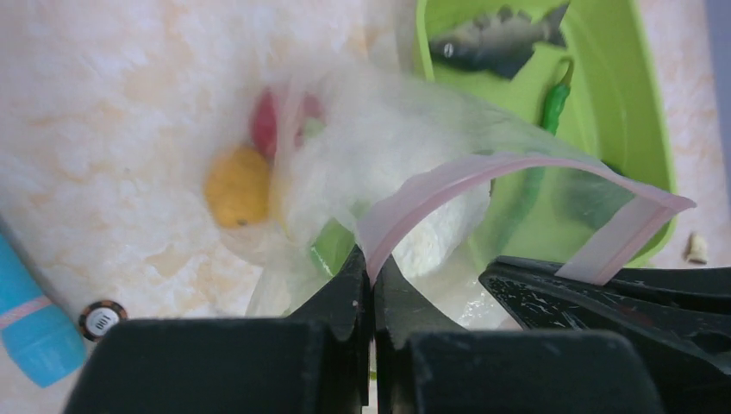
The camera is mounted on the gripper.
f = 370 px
Depth of pixel (627, 348) from the viewer?
0.034m.
For the log: distance between pixel (421, 21) and pixel (410, 309)?
0.336m.
So how far away from us is pixel (76, 196) in this picture?
0.350m.
How far into the scene is pixel (169, 46), counting from the camera?
0.371m.
Give me the depth of pixel (410, 309).
0.086m.
